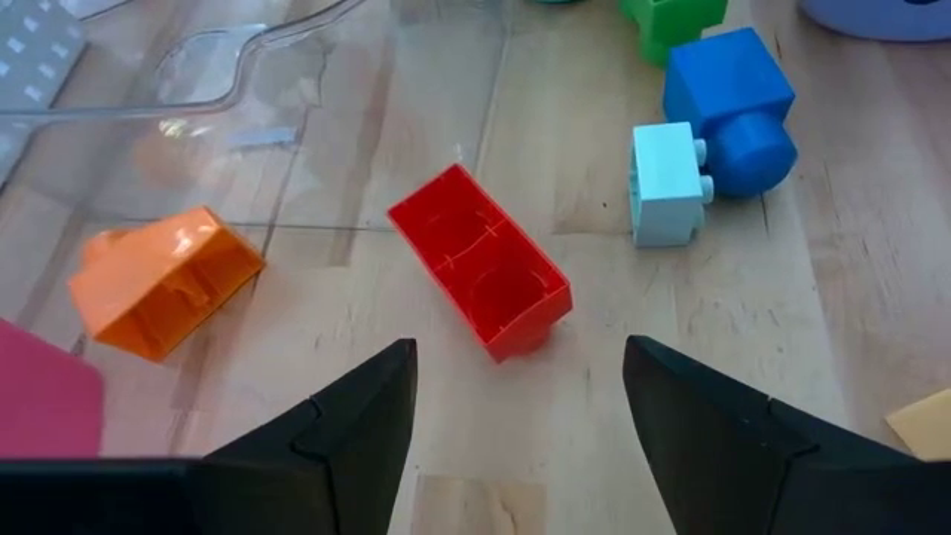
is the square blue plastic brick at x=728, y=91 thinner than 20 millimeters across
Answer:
no
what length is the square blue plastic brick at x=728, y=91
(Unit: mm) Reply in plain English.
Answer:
Roughly 62 millimeters.
